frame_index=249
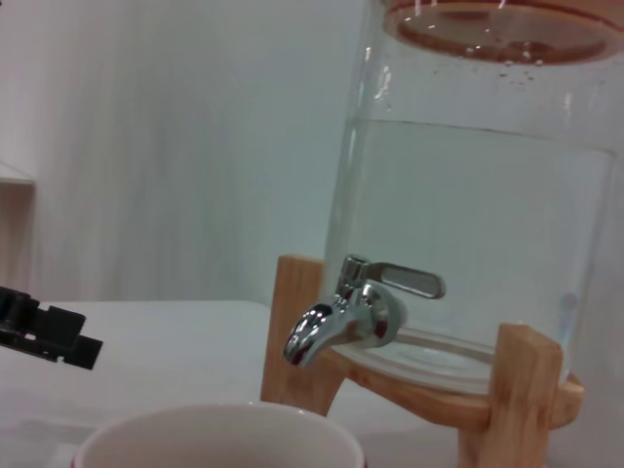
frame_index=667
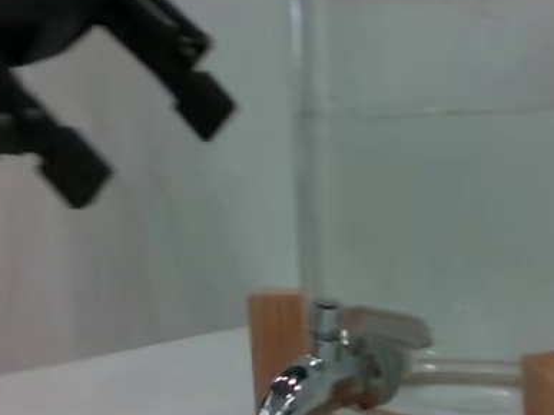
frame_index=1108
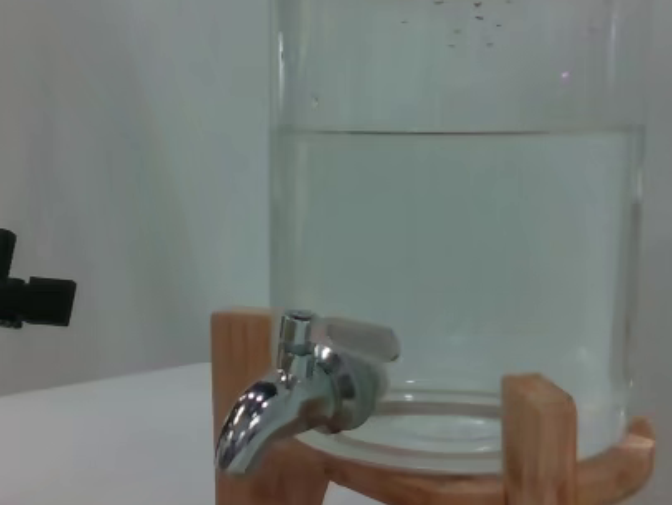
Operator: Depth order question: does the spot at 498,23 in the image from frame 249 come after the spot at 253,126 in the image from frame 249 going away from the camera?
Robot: No
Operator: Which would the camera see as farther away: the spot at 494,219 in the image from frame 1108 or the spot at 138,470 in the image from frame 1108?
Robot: spot at 138,470 in the image from frame 1108
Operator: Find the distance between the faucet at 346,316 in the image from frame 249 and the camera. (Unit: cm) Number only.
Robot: 31
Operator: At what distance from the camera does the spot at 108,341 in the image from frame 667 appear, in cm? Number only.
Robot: 127
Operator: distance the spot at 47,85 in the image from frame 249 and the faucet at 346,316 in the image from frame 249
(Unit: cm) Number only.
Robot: 167
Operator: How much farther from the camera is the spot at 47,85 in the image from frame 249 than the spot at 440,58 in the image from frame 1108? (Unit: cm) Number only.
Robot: 134
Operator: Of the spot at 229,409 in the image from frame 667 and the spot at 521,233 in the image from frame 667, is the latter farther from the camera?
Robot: No
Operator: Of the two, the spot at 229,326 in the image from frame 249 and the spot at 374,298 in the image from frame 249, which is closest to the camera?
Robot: spot at 374,298 in the image from frame 249
